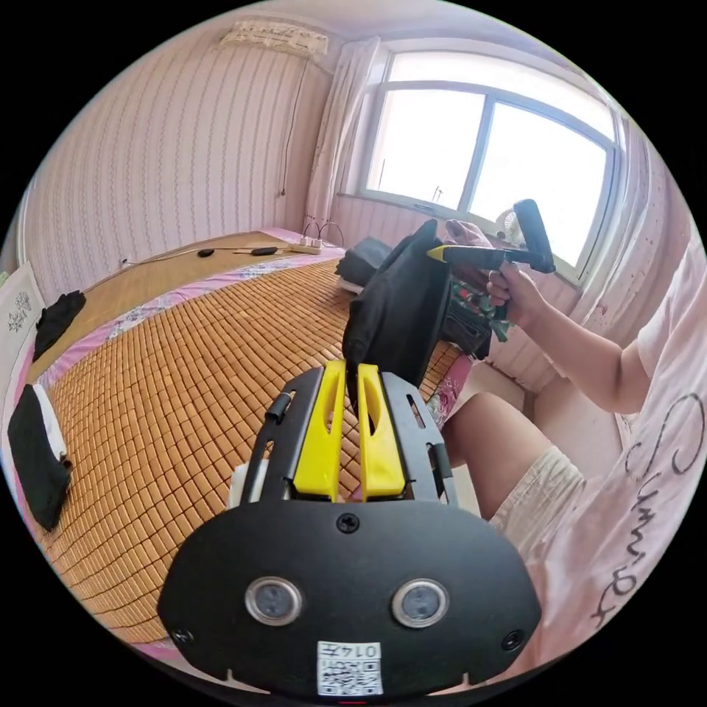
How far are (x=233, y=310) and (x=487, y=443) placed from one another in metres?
0.78

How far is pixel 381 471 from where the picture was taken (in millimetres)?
65

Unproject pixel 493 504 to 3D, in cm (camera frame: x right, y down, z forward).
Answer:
(24.9, 25.9, 27.1)

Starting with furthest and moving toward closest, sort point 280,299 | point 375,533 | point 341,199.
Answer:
point 341,199, point 280,299, point 375,533

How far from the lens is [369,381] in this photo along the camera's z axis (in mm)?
105

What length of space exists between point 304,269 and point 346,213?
120.0 centimetres

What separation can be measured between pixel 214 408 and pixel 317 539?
16.26 inches

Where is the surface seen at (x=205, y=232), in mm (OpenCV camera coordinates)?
(-1188, -1013, 1177)

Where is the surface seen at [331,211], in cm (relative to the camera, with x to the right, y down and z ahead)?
(-23.9, -144.2, 168.9)

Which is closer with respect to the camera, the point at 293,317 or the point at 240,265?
the point at 293,317

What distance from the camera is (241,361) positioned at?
44.9cm

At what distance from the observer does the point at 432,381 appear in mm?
507

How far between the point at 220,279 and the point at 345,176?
5.175ft

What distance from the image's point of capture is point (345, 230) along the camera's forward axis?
1.74 metres

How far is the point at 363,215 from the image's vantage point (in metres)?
1.56

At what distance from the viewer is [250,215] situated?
1395 millimetres

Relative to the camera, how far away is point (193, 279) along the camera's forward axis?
71.4 cm

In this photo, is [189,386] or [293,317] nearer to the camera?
[189,386]

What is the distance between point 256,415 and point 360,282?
56.6 cm

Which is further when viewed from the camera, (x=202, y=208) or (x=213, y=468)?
(x=202, y=208)

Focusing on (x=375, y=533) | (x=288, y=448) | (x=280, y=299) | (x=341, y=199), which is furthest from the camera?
(x=341, y=199)

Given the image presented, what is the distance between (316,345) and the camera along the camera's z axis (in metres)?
0.54

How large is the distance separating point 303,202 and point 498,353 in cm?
225.5
